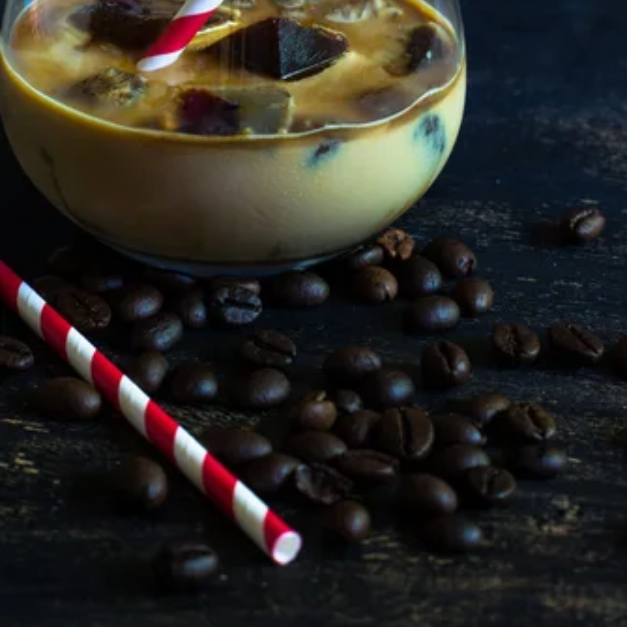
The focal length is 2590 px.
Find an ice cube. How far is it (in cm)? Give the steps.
Location: (143, 21)
Edges: (72, 15), (236, 25)
Apparent span = sqrt((236 - 72)^2 + (25 - 15)^2) = 164 px
True span: about 3.1 cm
Distance = focal length * true span / apparent span = 2590 * 3.1 / 164 = 49.0 cm
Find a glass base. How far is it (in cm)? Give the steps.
Location: (231, 264)
Edges: (98, 238), (371, 242)
Apparent span = sqrt((371 - 98)^2 + (242 - 238)^2) = 273 px
True span: about 5.2 cm
Distance = focal length * true span / apparent span = 2590 * 5.2 / 273 = 49.3 cm
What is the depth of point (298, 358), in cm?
47.9
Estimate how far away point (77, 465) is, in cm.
44.6
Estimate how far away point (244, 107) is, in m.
0.473
